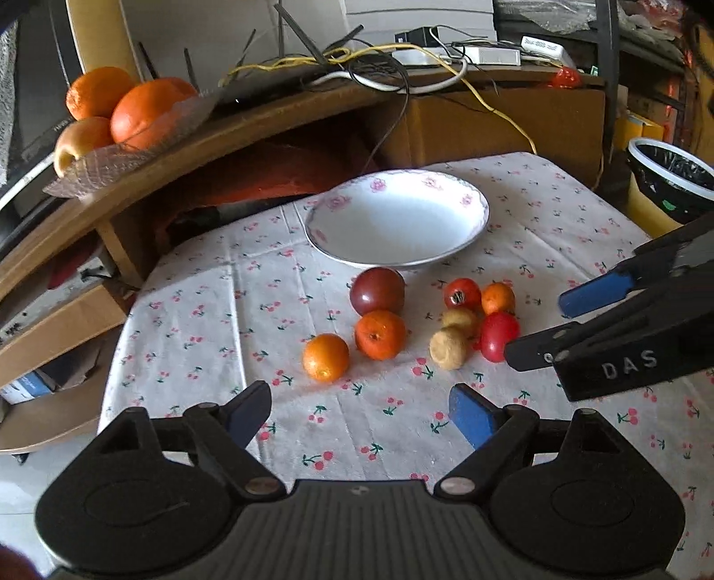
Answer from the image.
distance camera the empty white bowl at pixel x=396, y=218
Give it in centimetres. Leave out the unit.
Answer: 34.7
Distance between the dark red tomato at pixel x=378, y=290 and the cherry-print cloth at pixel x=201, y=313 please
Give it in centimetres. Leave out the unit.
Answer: 17.8
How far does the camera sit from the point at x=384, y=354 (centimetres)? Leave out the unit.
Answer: 22.0
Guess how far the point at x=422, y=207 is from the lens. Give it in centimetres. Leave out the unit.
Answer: 35.3
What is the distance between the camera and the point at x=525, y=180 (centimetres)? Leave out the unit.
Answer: 37.4
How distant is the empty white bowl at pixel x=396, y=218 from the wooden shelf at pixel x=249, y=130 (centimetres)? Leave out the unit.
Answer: 18.4
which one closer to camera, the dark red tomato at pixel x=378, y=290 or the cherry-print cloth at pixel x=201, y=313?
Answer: dark red tomato
